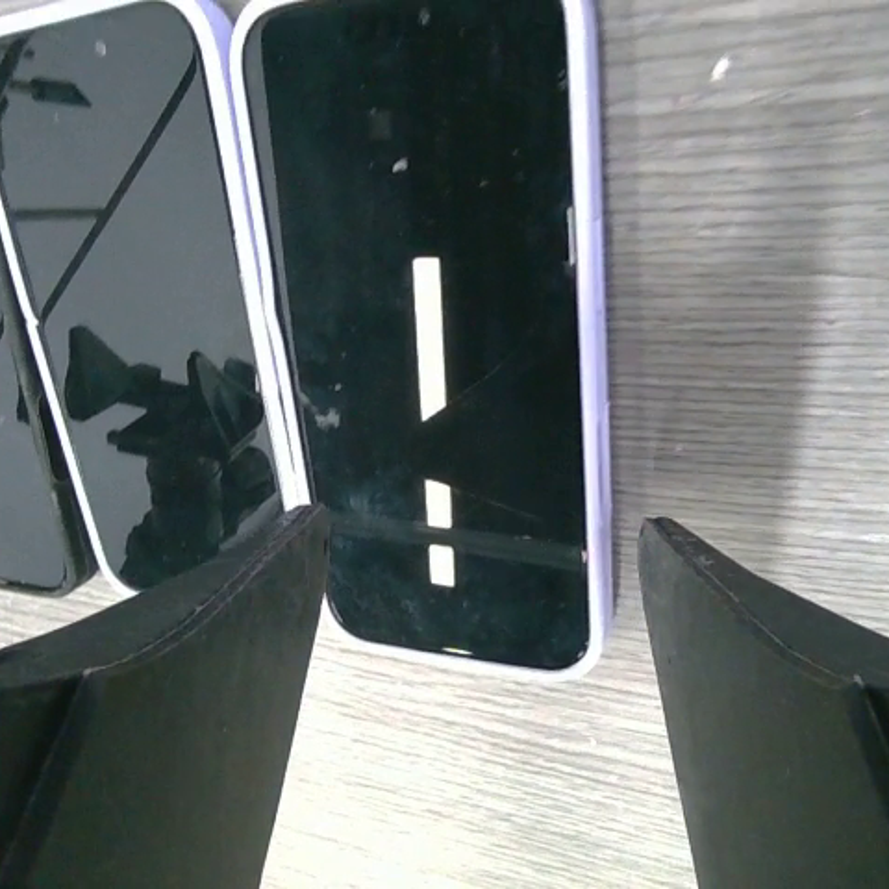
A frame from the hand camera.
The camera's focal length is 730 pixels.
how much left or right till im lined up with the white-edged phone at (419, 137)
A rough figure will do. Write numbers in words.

Left: one centimetre.

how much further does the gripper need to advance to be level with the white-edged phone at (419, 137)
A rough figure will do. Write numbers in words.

Five centimetres.

